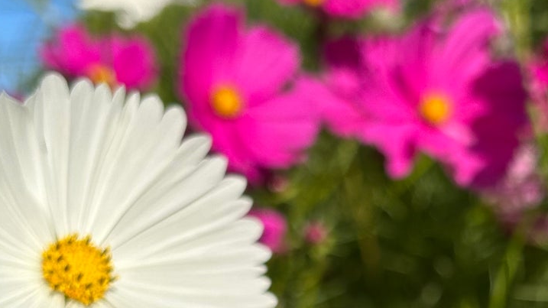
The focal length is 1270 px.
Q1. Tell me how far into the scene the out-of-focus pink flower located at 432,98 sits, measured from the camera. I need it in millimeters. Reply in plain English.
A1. Its depth is about 394 mm.

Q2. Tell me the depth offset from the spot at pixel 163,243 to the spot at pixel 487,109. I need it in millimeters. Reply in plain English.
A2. Around 154 mm, I think.

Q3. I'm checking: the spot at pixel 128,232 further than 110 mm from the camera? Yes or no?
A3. Yes

